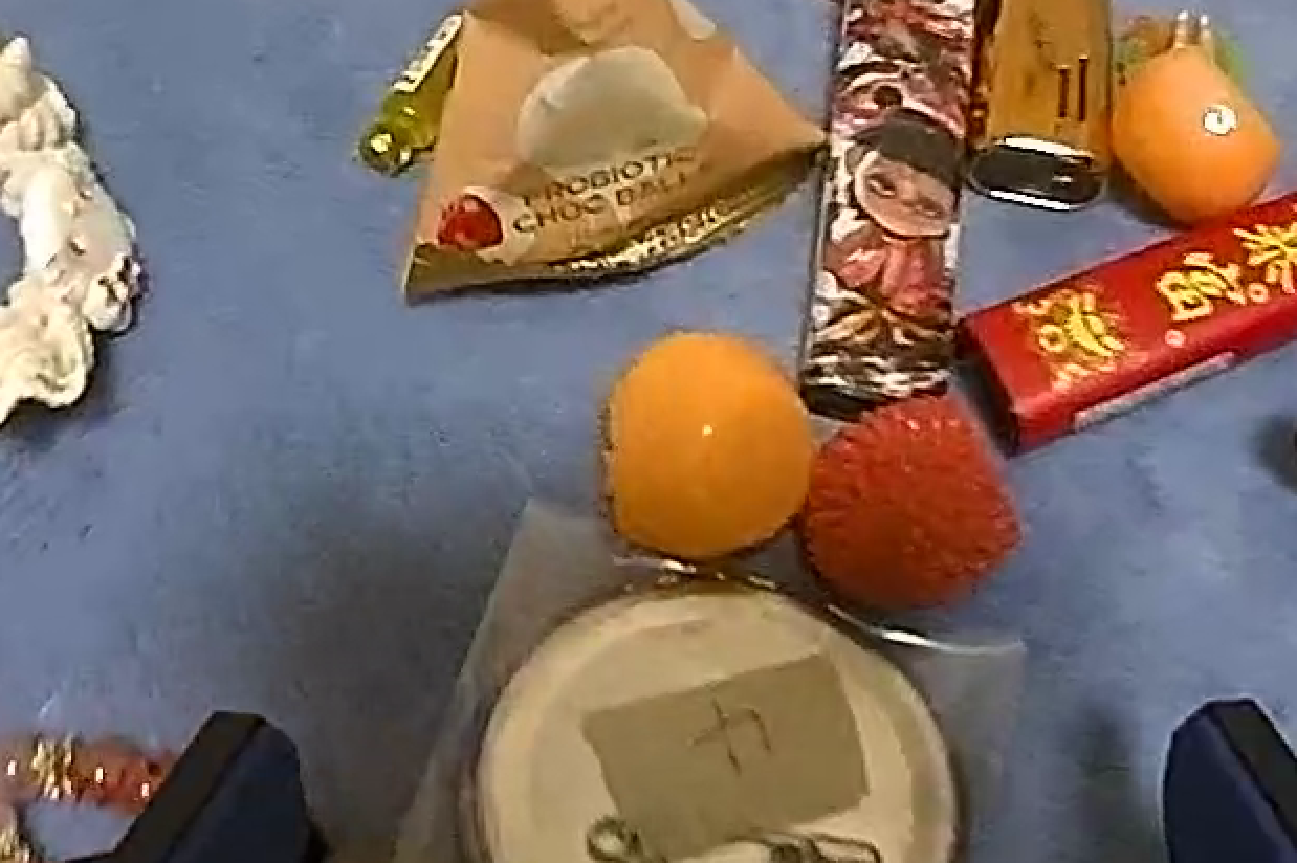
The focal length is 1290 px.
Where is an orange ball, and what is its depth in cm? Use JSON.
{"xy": [705, 443], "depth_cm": 13.6}
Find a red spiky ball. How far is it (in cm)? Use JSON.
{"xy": [906, 518], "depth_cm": 13.7}
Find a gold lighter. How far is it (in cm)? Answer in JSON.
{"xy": [1042, 13], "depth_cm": 18.1}
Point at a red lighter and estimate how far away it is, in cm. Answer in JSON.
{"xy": [1220, 296], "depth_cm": 15.4}
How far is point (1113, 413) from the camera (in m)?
0.155
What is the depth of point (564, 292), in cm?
16.4
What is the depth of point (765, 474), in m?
0.137
